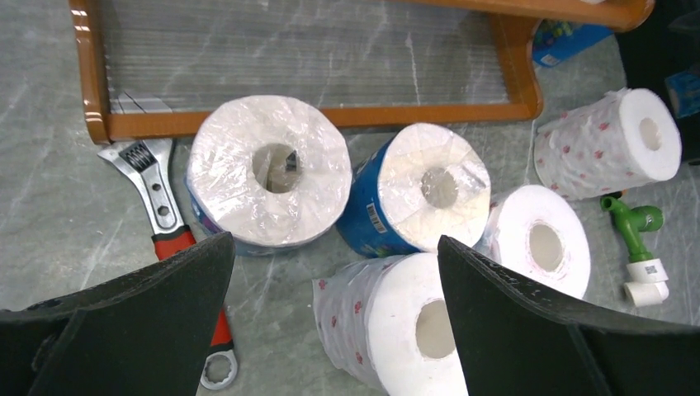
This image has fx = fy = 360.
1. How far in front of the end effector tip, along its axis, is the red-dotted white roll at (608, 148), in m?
0.215 m.
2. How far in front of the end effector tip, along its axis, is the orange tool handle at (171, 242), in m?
0.072 m.
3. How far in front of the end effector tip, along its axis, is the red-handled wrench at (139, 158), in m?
0.128 m.
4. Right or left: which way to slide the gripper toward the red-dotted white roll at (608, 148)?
Right.
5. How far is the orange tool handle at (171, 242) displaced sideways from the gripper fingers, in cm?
Left by 13.8 cm.
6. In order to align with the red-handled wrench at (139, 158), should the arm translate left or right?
Left.
